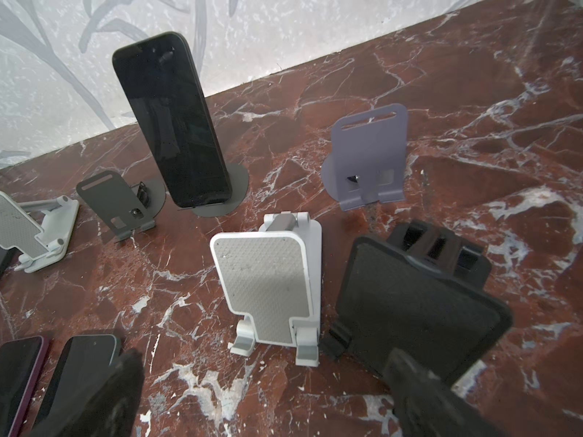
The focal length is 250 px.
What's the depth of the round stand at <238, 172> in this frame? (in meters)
0.332

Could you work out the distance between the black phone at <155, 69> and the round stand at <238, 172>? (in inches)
5.9

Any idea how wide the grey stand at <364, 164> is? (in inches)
2.6

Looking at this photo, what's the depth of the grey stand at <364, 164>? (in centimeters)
21.8

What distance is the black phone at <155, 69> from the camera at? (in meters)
0.208

